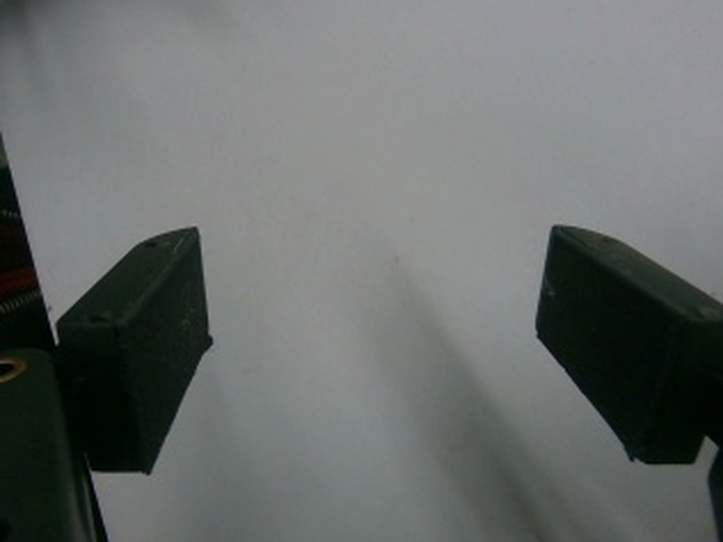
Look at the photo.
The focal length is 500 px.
How far is the surface at [419, 469] from where the picture was taken?
=> 138 mm
Please tell me the depth of the surface at [689, 177] as seen from the camera.
=> 167 mm
distance from camera to the surface at [369, 321]?
=> 162 mm
Estimate the real-world distance between the surface at [369, 321] and the surface at [559, 85].
=> 120 mm
Tell me which of the surface at [451, 511] and the surface at [85, 314] is more distant from the lens.
=> The surface at [451, 511]
What distance is the surface at [559, 85] from the camera at?
=> 195 mm
Depth to the surface at [209, 357], please.
=> 165 mm
